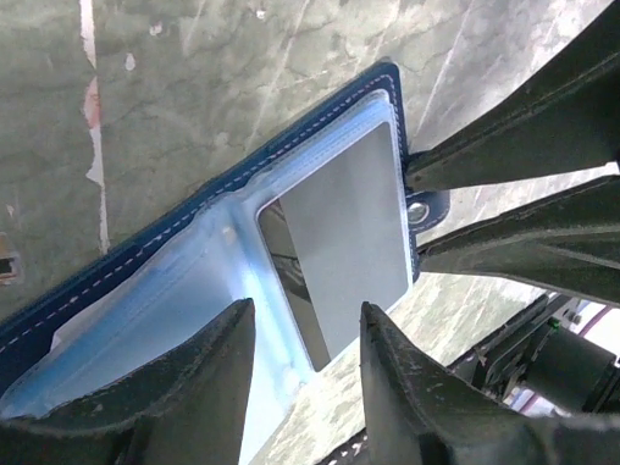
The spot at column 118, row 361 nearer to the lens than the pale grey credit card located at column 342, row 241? Yes
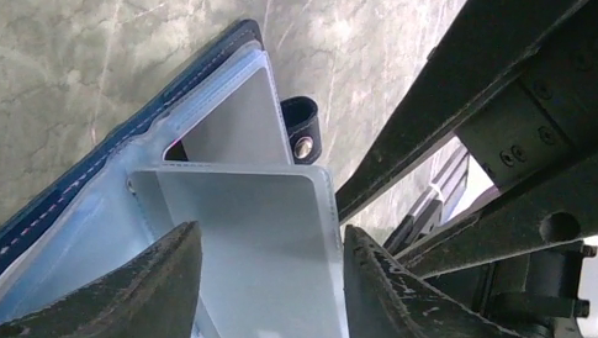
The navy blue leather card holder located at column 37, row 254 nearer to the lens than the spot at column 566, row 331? Yes
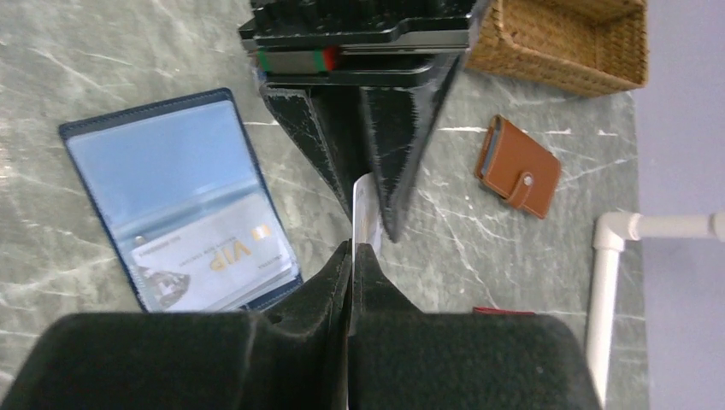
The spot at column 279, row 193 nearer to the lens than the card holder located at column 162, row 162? No
